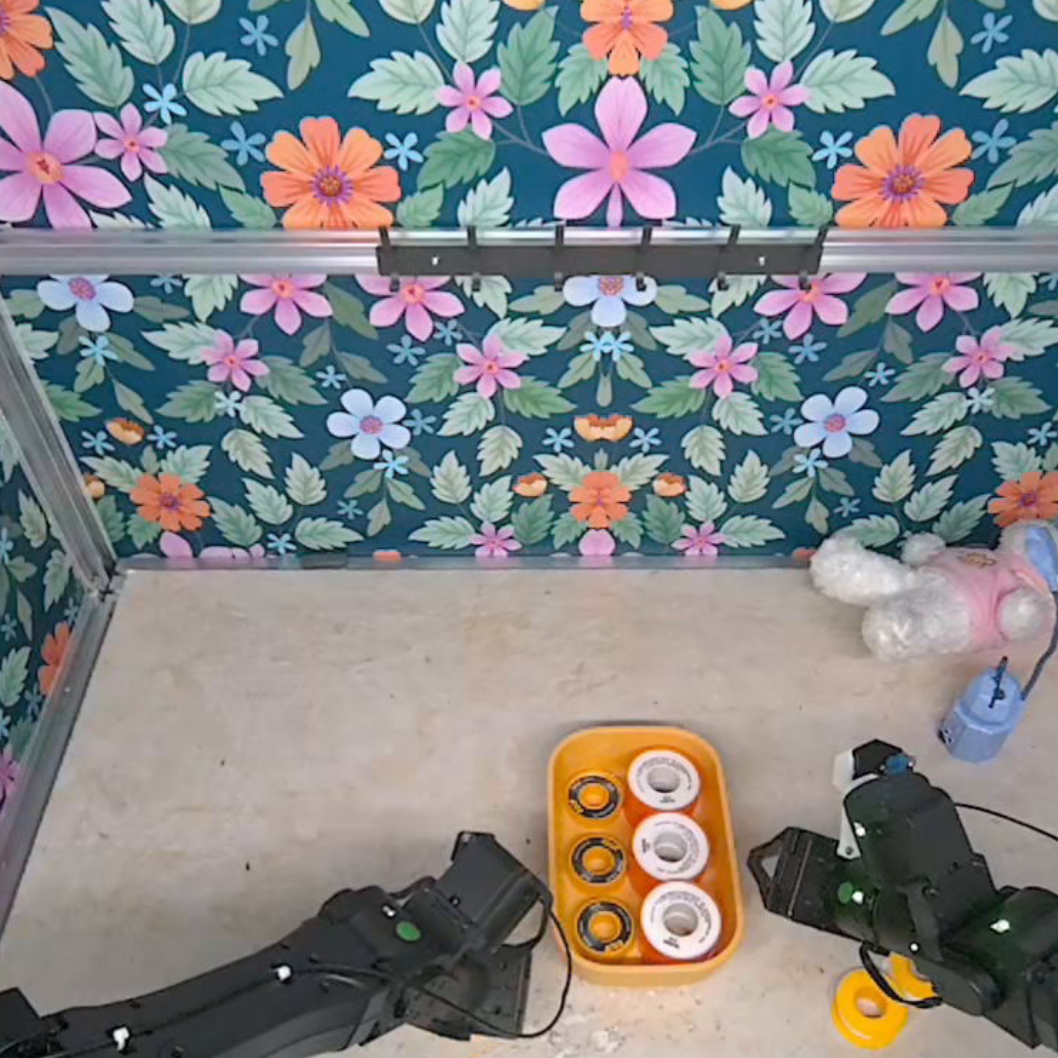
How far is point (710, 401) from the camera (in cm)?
109.9
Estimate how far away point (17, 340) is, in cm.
103.4
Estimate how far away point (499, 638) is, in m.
1.158
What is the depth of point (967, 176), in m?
0.914
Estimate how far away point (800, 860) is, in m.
0.757
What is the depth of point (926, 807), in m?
0.646
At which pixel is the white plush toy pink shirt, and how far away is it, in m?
(920, 598), 1.057 m
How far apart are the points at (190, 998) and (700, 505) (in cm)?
84.7
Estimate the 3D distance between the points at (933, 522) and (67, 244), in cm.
95.6
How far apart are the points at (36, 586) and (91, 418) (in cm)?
19.7
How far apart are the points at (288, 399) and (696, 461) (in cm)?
44.5
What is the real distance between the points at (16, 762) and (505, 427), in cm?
63.0
